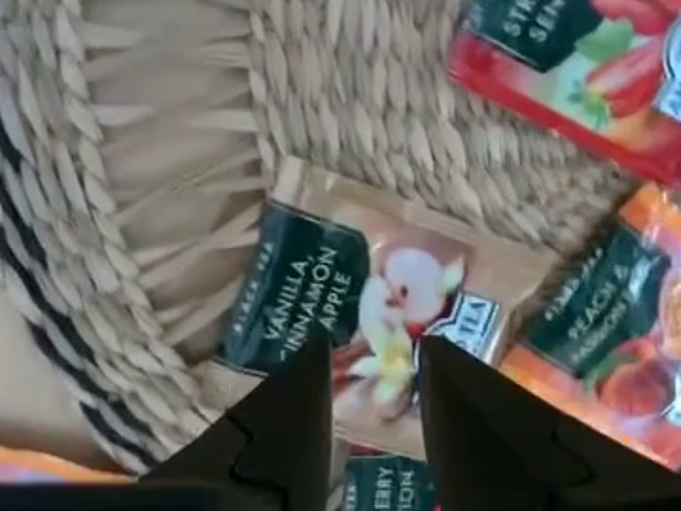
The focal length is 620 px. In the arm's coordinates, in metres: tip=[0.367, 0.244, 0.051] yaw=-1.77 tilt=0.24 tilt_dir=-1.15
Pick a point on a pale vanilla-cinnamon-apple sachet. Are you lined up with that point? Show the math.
Pale vanilla-cinnamon-apple sachet: at (367, 303)
Where the gripper would land: (330, 302)
Gap right in the picture ≈ 0.010 m
Gap up in the picture ≈ -0.001 m
Picture right, in the arm's axes = (cos(yaw), sin(yaw)) = (cos(-1.77), sin(-1.77)) = (-0.198, -0.980)
Picture up, in the arm's axes = (-sin(yaw), cos(yaw)) = (0.980, -0.198)
Move = gap right × picture right + gap up × picture up = 0.010 × (-0.198, -0.980) + (-0.001) × (0.980, -0.198) = (-0.003, -0.010) m
Goal = tip + move = (0.367, 0.244) + (-0.003, -0.010) = (0.364, 0.234) m
Length of the move = √((-0.003)² + (-0.010)²) = 0.010 m
Lined up (within 0.02 m)? 0.010 < 0.02, so yes
